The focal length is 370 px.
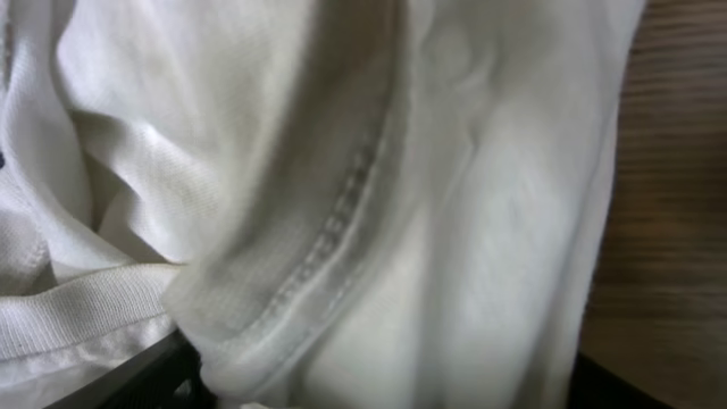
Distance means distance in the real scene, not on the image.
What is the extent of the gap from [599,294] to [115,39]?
161mm

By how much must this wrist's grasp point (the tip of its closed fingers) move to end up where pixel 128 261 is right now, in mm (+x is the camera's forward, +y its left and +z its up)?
(21, 74, 16)

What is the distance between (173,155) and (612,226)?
127 mm

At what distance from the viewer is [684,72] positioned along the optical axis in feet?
0.287

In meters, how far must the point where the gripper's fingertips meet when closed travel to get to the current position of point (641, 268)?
0.081

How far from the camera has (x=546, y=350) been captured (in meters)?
0.074

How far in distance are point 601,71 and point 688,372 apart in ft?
0.310

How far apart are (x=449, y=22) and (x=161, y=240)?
0.101m

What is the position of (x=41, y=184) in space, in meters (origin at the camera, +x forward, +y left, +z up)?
(0.116, 0.103, 0.006)

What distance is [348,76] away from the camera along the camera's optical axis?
3.68 inches

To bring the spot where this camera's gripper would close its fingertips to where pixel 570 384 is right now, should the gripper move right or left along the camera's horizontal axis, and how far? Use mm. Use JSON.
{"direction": "right", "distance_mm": 39}

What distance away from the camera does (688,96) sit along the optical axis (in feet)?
0.292

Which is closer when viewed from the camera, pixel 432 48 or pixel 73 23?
pixel 432 48

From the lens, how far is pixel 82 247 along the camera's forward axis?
0.381 feet

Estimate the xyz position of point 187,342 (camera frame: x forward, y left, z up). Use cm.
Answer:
(8.0, 3.8, -3.0)

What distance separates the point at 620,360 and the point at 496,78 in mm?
94

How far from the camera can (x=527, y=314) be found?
77 millimetres

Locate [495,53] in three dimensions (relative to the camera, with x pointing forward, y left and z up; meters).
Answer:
(0.088, -0.032, 0.036)

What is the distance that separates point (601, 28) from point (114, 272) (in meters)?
0.151

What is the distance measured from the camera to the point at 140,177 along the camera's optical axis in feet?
0.361

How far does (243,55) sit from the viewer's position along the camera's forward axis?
0.317 ft

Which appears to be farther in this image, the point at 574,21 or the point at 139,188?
the point at 139,188

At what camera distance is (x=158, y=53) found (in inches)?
4.13

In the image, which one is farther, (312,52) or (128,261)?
(128,261)

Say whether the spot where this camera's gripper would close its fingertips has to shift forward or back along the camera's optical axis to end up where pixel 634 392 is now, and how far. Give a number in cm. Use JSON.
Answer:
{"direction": "back", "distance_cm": 3.6}
